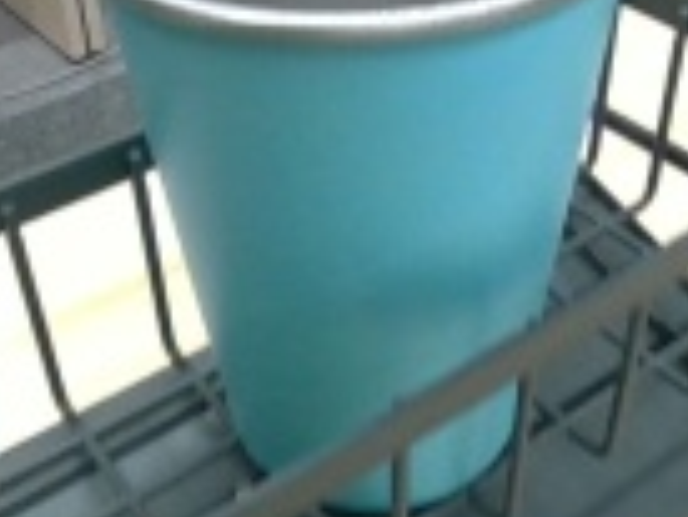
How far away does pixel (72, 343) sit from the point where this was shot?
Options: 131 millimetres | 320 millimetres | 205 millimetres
320 millimetres
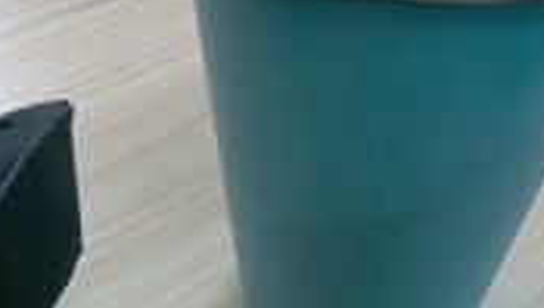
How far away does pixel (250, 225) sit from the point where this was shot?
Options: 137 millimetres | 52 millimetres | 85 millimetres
137 millimetres
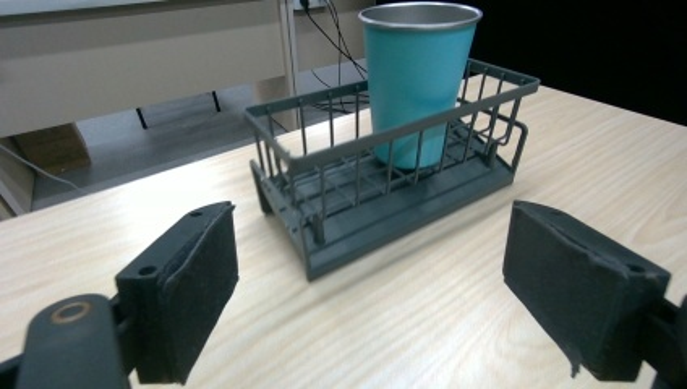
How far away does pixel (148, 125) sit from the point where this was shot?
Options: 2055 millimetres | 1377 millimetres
2055 millimetres
